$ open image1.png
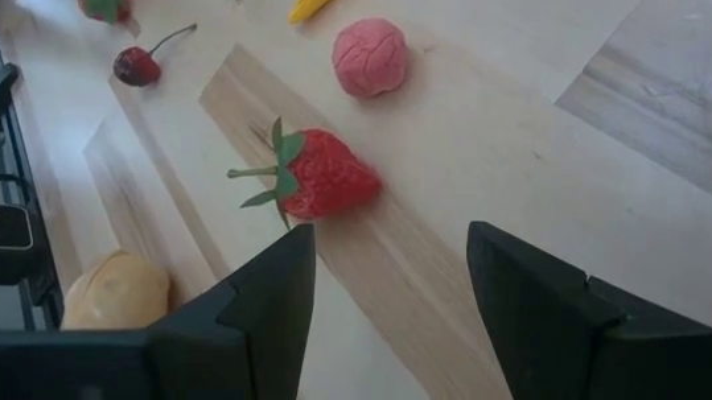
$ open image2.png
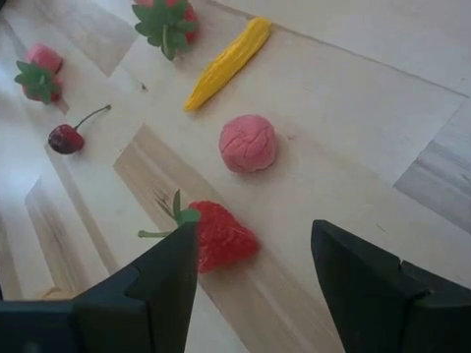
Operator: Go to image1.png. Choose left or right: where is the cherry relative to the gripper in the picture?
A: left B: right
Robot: A
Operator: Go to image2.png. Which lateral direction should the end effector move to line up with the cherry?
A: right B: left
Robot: B
